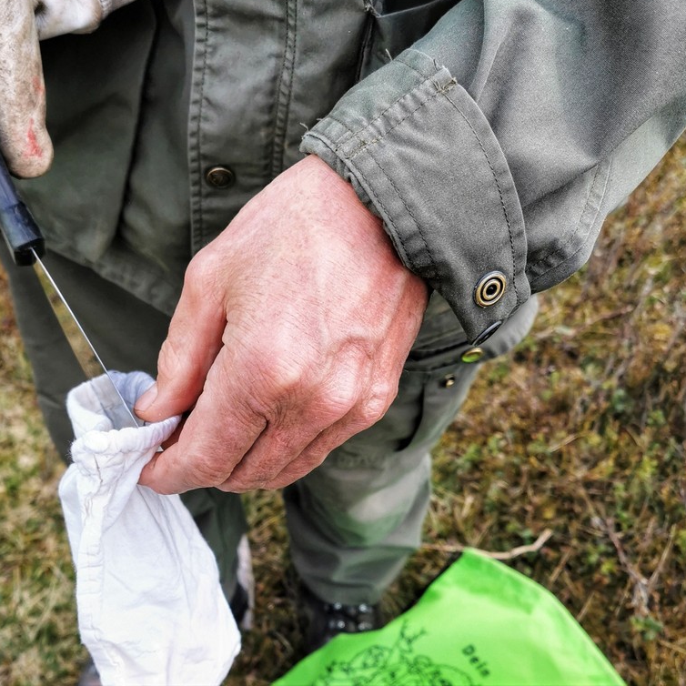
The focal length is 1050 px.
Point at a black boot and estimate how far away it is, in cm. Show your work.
Location: (332, 618)
Edges: (297, 617), (380, 619)
Apparent size = sqrt((380 - 297)^2 + (619 - 617)^2) = 83 px
Real size: about 10.3 cm
Depth = focal length * real size / apparent size = 1050 * 10.3 / 83 = 130.3 cm
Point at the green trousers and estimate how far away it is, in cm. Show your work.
Location: (335, 494)
Edges: (18, 323), (428, 490)
Apparent size = sqrt((428 - 18)^2 + (490 - 323)^2) = 443 px
Real size: about 46.0 cm
Depth = focal length * real size / apparent size = 1050 * 46.0 / 443 = 109.0 cm
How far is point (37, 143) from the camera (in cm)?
75.8
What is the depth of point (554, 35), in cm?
65.8
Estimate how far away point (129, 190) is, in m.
0.881
